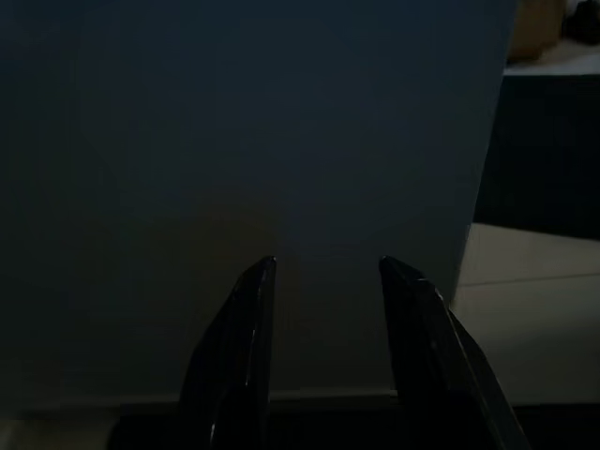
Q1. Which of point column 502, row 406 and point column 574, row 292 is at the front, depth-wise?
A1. Point column 502, row 406.

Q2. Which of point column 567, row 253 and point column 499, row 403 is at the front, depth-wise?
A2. Point column 499, row 403.

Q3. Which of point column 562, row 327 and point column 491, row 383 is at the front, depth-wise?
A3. Point column 491, row 383.

